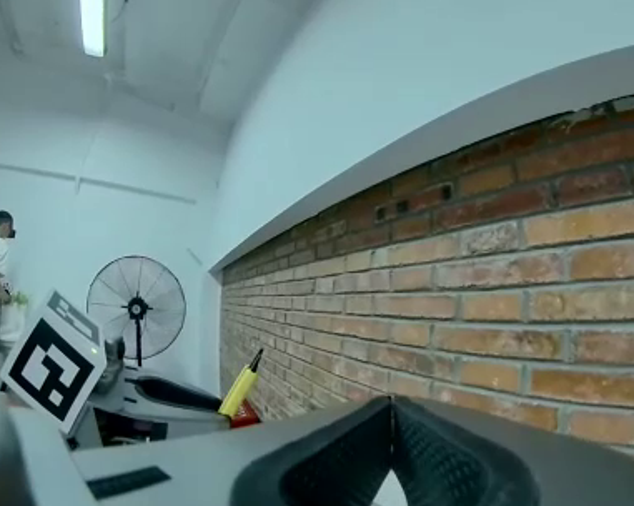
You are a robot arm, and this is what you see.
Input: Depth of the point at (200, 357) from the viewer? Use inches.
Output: approx. 91.4 in
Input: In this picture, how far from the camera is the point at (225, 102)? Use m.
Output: approx. 2.508 m
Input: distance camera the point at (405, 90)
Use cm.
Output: approx. 39.5 cm
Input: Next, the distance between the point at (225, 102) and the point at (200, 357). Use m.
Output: approx. 2.498 m
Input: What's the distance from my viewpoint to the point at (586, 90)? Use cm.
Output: approx. 17.0 cm
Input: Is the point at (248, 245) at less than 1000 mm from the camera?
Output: no
